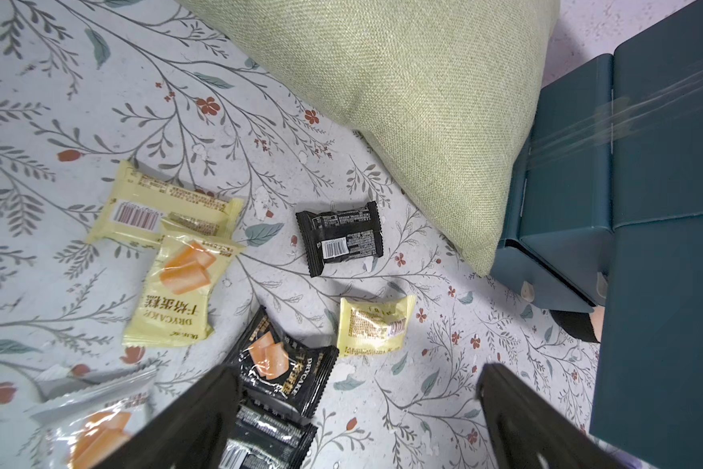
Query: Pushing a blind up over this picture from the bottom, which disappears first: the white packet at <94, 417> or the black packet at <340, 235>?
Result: the white packet
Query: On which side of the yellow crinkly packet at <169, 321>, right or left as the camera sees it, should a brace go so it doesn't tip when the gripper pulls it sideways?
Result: right
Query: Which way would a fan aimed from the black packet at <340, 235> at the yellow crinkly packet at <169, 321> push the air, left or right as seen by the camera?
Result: left
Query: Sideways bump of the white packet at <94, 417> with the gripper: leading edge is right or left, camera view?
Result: left
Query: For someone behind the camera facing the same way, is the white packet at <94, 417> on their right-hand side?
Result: no
